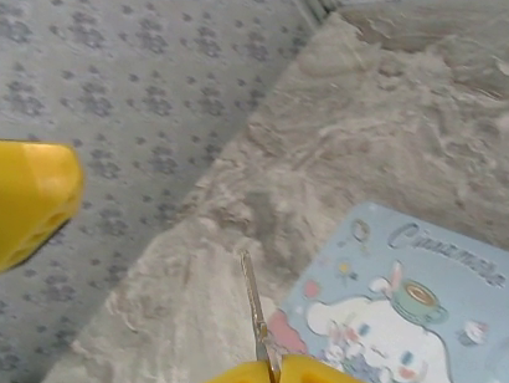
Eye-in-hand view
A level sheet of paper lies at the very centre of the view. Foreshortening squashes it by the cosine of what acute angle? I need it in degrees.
55°
